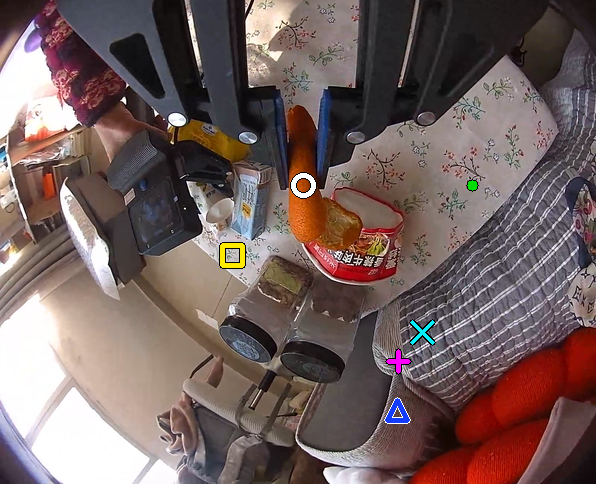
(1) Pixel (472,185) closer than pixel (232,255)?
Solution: yes
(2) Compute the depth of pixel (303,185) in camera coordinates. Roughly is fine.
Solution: about 11 centimetres
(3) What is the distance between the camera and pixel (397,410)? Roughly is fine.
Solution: about 23 centimetres
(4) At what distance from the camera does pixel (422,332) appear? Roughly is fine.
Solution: about 26 centimetres
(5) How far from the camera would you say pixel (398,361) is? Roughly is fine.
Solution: about 27 centimetres
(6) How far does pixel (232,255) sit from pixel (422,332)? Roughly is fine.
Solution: about 37 centimetres
